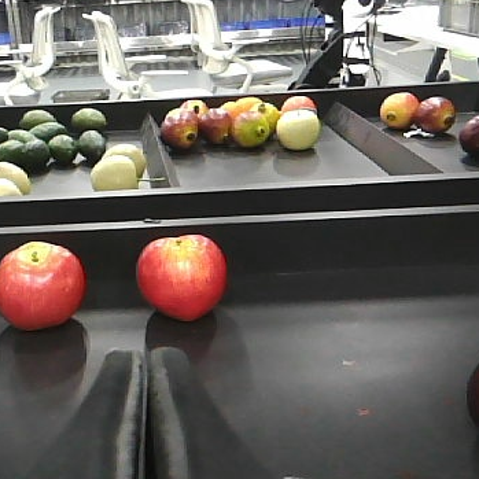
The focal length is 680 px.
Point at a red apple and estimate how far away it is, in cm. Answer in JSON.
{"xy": [181, 271], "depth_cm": 70.2}
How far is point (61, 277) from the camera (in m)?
0.71
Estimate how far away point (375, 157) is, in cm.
125.4
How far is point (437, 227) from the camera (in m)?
0.81
